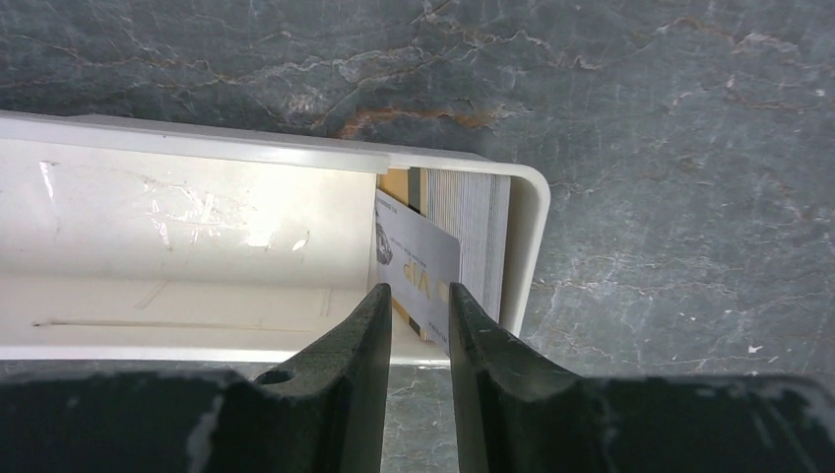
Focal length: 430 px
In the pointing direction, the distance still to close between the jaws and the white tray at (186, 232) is six centimetres.
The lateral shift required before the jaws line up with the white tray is twelve centimetres to the left.
